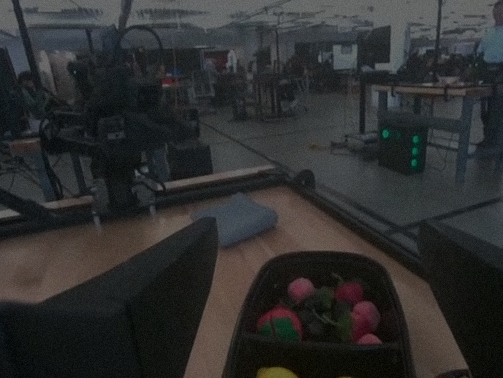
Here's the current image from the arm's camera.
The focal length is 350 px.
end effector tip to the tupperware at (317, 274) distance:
34.0 cm
